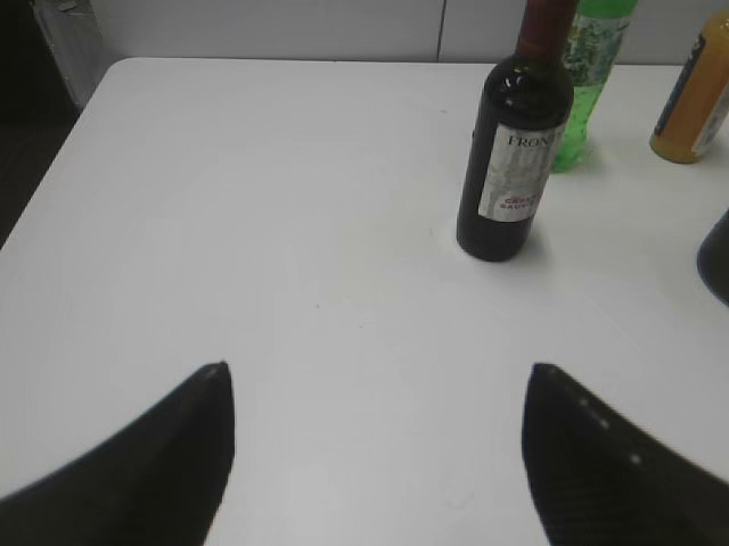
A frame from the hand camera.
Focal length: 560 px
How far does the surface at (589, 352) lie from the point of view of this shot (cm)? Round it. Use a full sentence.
From where the picture was taken, the surface at (589, 352) is about 40 cm away.

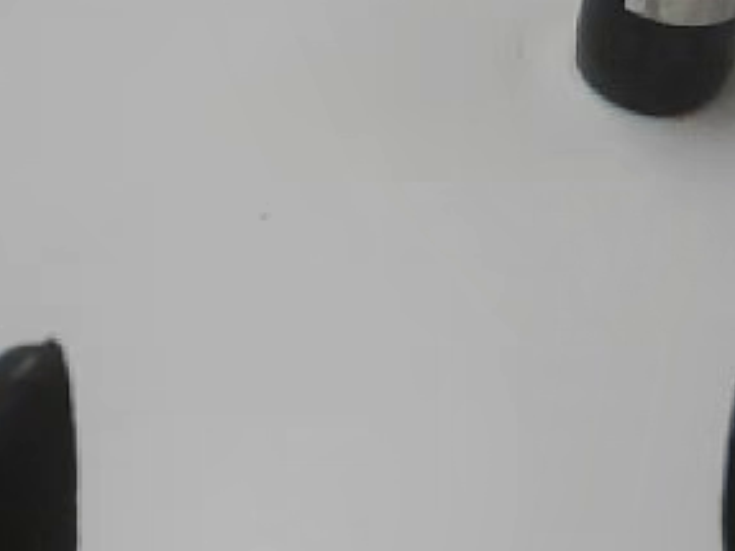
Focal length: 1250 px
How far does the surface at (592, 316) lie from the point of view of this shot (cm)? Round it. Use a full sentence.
From where the picture was taken, the surface at (592, 316) is about 40 cm away.

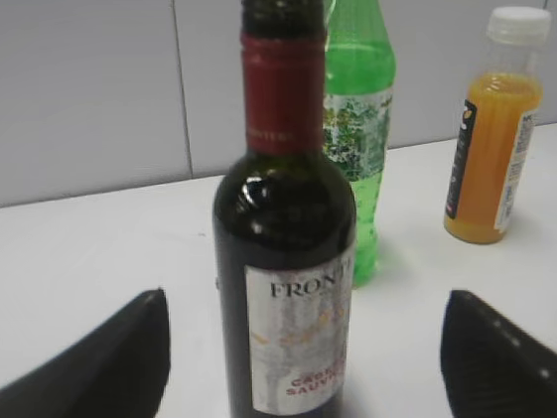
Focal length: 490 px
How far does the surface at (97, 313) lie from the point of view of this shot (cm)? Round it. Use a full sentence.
From where the picture was taken, the surface at (97, 313) is about 34 cm away.

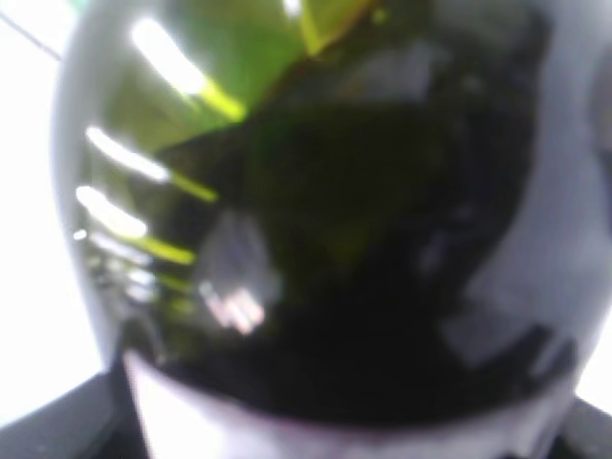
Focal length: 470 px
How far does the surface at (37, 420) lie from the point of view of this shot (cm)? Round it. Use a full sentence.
From where the picture was taken, the surface at (37, 420) is about 7 cm away.

